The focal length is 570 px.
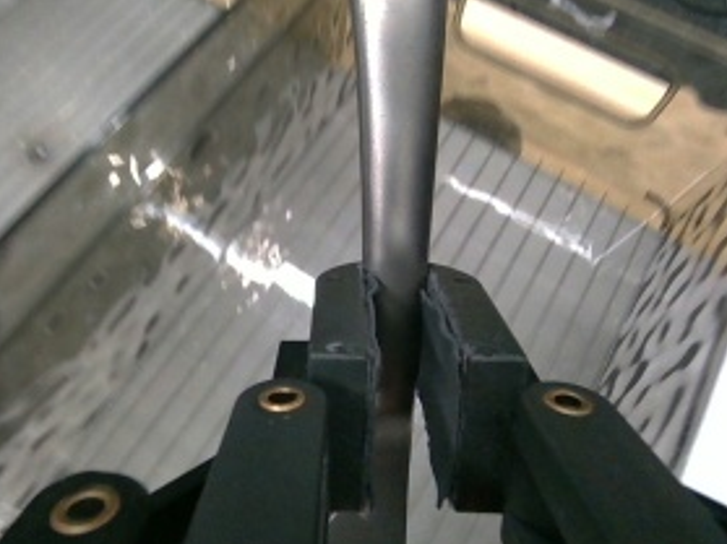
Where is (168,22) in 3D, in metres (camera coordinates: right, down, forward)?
(-0.096, -0.122, 0.270)

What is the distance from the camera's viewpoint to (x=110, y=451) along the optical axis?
0.634 feet

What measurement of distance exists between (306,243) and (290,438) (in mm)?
168

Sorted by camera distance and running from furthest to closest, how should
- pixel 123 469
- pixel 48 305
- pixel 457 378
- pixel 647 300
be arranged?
pixel 647 300
pixel 123 469
pixel 48 305
pixel 457 378

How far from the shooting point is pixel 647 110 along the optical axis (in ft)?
0.704

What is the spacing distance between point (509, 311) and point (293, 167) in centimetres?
10.6

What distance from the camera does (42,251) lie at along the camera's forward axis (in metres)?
0.156

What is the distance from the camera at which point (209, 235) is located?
8.33 inches

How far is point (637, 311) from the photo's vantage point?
0.723ft

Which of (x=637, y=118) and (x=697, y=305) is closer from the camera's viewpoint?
(x=697, y=305)

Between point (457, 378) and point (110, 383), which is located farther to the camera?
point (110, 383)

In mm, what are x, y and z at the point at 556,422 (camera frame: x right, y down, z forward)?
(23, 18, 67)

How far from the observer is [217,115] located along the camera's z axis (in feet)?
0.628

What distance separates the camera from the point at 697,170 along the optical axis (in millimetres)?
221

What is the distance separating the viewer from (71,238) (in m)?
0.162

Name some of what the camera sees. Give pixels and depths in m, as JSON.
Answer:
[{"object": "slim metal utensil", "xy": [397, 113], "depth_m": 0.082}]

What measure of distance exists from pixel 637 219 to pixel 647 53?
7.3 centimetres

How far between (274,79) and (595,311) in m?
0.152
